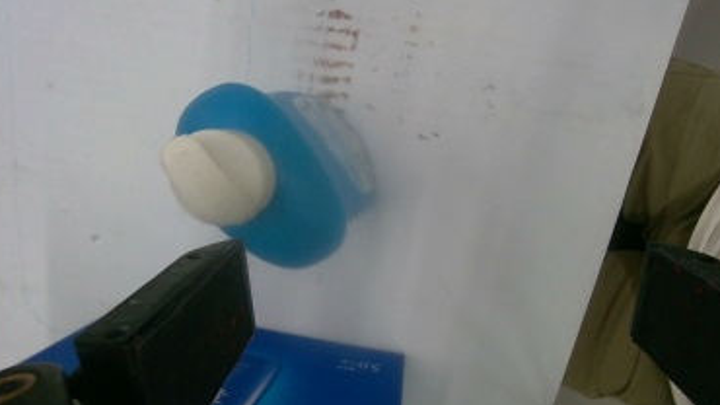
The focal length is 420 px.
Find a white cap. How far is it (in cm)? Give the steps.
Position in the image: (216, 164)
Endpoints: (218, 131), (218, 224)
Size in the image = 224 - 131 = 93 px
Real size ≈ 3.1 cm
Distance from the camera = focal length × real size / size in the image = 420 × 3.1 / 93 = 14.0 cm
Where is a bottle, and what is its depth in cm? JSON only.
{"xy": [265, 162], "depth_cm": 14.6}
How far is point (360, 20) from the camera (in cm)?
30.5
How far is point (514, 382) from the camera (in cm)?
36.9
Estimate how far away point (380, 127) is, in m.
0.32
